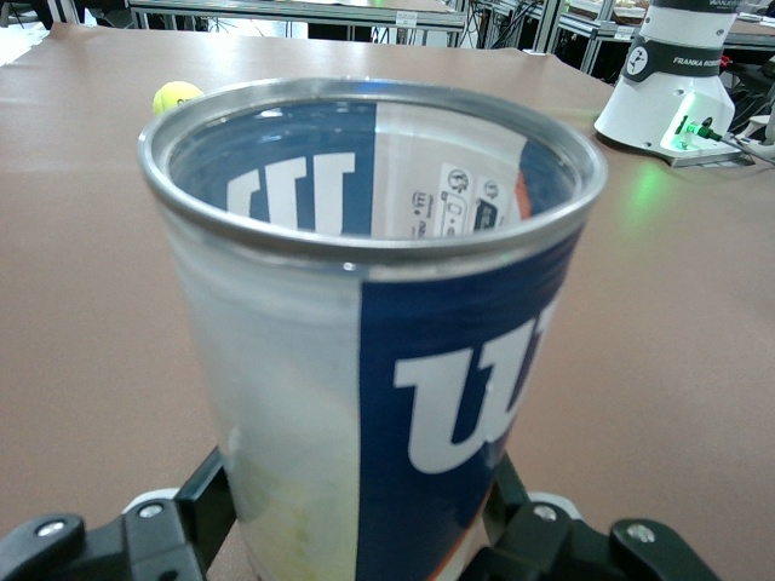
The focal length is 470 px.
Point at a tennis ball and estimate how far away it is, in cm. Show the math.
Position in the image: (178, 91)
Opposite edges: (153, 103), (193, 85)
Size in the image = √((193 - 153)² + (103 - 85)²) = 44 px
Actual size ≈ 5.2 cm
Distance from the camera = focal length · actual size / size in the image = 470 · 5.2 / 44 = 55.5 cm
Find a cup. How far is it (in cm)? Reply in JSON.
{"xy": [351, 442], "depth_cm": 8.8}
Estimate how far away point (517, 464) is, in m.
0.27
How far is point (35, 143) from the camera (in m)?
0.56
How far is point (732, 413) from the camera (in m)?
0.31
